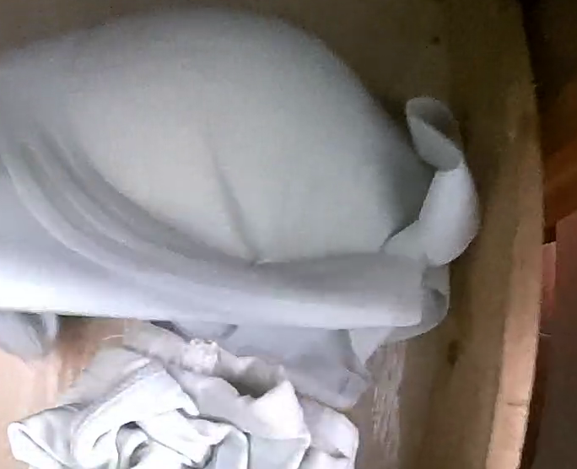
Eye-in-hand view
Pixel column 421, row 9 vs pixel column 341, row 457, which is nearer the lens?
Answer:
Pixel column 341, row 457.
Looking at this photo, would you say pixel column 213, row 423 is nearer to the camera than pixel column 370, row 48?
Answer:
Yep.
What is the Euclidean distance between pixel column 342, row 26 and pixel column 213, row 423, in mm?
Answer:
181 mm.
